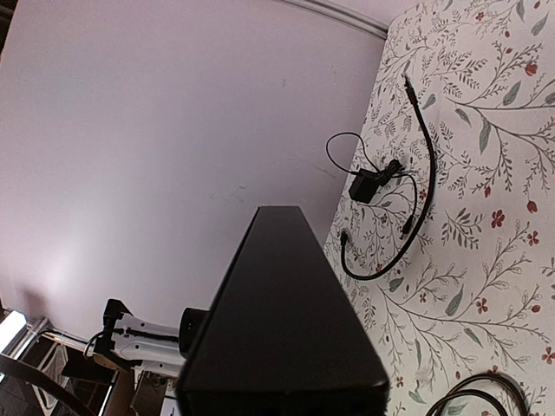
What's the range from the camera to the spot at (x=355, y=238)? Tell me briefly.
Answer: Seen from the camera, the spot at (x=355, y=238) lies at a depth of 19.7 inches.
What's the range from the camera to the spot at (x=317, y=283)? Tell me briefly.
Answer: Seen from the camera, the spot at (x=317, y=283) lies at a depth of 2.8 inches.
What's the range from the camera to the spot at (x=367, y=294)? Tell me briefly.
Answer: Seen from the camera, the spot at (x=367, y=294) lies at a depth of 16.4 inches.
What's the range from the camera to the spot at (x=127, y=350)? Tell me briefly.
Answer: Seen from the camera, the spot at (x=127, y=350) lies at a depth of 13.5 inches.
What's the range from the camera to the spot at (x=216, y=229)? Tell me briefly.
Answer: Seen from the camera, the spot at (x=216, y=229) lies at a depth of 26.3 inches.
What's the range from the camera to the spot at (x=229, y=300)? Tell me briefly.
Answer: Seen from the camera, the spot at (x=229, y=300) lies at a depth of 2.5 inches.
